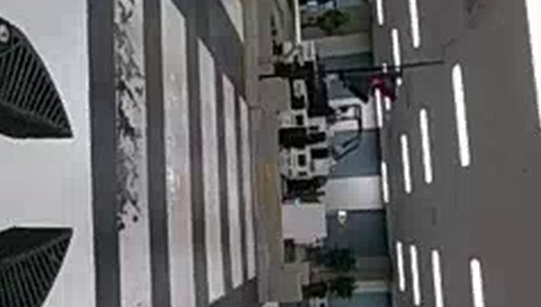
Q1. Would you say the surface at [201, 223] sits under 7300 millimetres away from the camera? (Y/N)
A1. Y

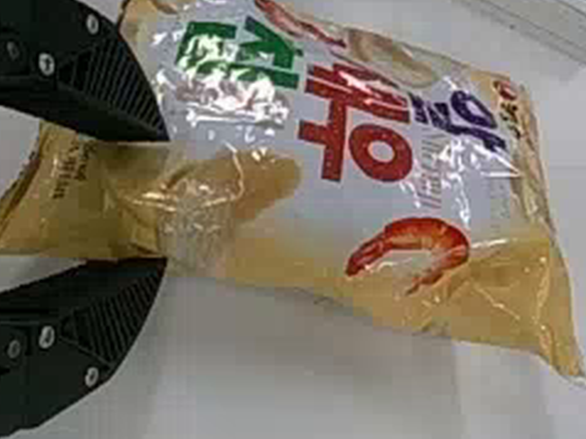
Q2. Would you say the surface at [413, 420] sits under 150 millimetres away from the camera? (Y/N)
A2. N

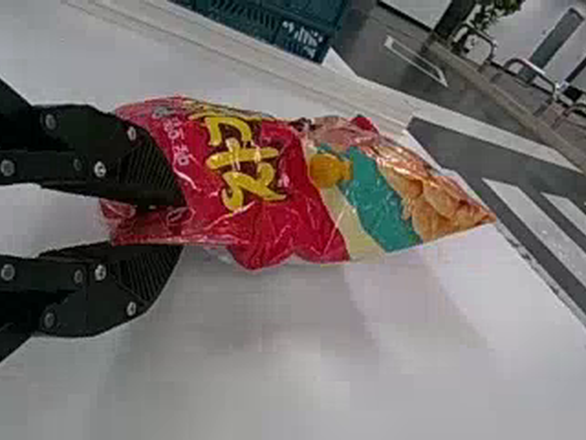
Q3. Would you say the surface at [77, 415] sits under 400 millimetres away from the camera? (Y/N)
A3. Y

